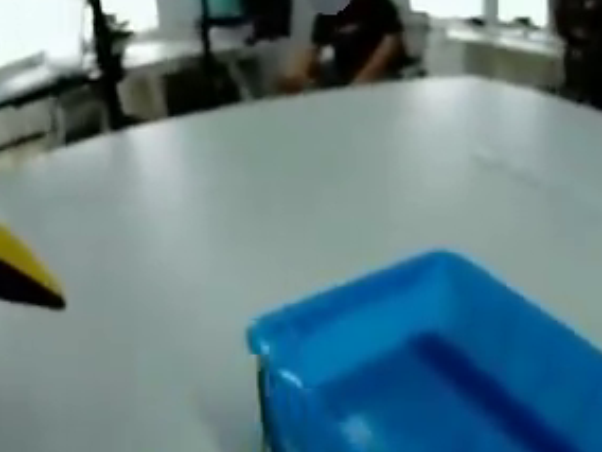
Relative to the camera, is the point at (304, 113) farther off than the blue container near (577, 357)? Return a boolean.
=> true
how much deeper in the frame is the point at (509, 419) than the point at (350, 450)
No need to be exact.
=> 0.05 metres
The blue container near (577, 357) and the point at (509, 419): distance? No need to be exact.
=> 0.05 metres
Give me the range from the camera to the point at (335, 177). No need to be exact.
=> 0.48 metres
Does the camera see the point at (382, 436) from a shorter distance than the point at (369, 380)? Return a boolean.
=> true
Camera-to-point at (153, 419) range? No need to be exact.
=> 0.20 metres
